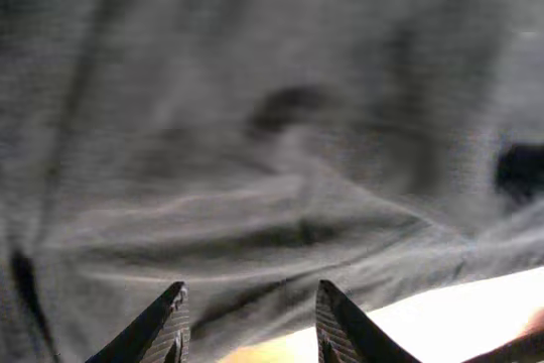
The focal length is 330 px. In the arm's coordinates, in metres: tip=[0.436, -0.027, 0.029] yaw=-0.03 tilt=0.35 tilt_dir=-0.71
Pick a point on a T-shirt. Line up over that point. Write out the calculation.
T-shirt: at (246, 147)
Going straight down, the gripper lands at: (222, 199)
Gap right in the image ≈ 0.009 m
Gap up in the image ≈ 0.022 m
Image right, in the arm's axes = (cos(yaw), sin(yaw)) = (cos(-0.03), sin(-0.03)) = (1.000, -0.030)
Image up, in the arm's axes = (-sin(yaw), cos(yaw)) = (0.030, 1.000)
Move = gap right × image right + gap up × image up = 0.009 × (1.000, -0.030) + 0.022 × (0.030, 1.000) = (0.010, 0.022) m
Goal = tip + move = (0.436, -0.027) + (0.010, 0.022) = (0.446, -0.005) m
Length of the move = √(0.010² + 0.022²) = 0.024 m
Already lined up (within 0.02 m)? 0.024 ≥ 0.02, so no
